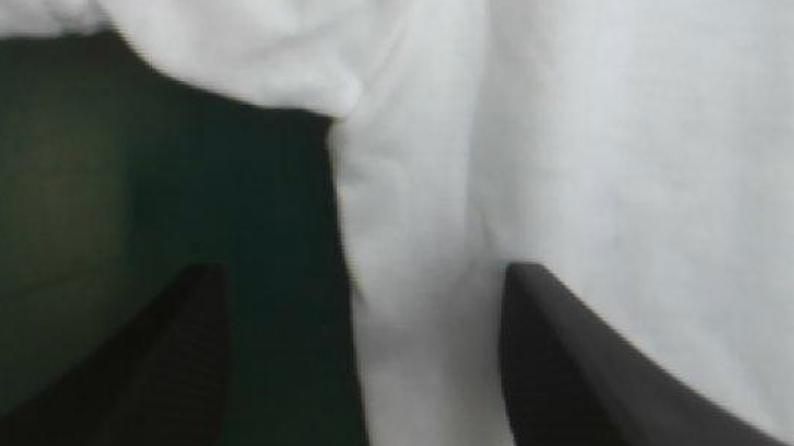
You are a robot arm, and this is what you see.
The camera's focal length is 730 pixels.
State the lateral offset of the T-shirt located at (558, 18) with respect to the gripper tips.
Right by 3.1 centimeters
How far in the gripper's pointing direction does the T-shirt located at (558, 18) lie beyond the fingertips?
2.0 centimeters
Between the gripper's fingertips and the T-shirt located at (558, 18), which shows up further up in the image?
The T-shirt located at (558, 18)
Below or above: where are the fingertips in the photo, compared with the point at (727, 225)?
Below
